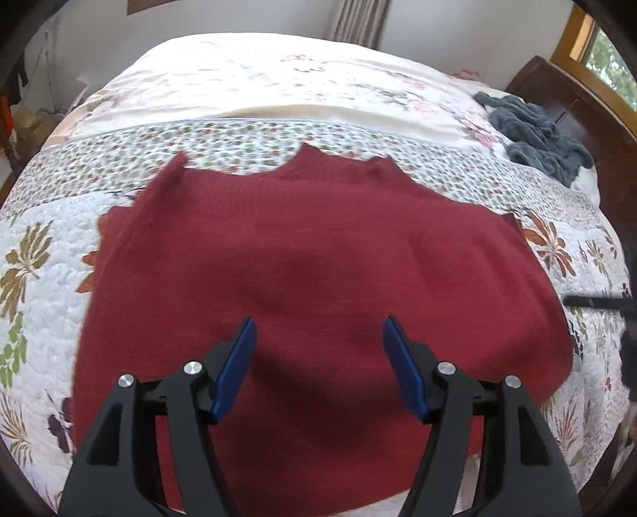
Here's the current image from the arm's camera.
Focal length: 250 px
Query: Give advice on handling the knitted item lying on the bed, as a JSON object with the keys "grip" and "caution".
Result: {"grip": "pinch a fold or edge of the fabric gently between the fingertips", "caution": "lift slowly and avoid pulling hard, as the knit can stretch or snag"}
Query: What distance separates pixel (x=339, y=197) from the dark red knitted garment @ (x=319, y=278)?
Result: 10.4 centimeters
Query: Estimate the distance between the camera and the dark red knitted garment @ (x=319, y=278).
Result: 17.3 centimeters
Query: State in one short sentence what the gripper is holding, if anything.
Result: The gripper is not holding anything.
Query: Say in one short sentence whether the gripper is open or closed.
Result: The gripper is open.
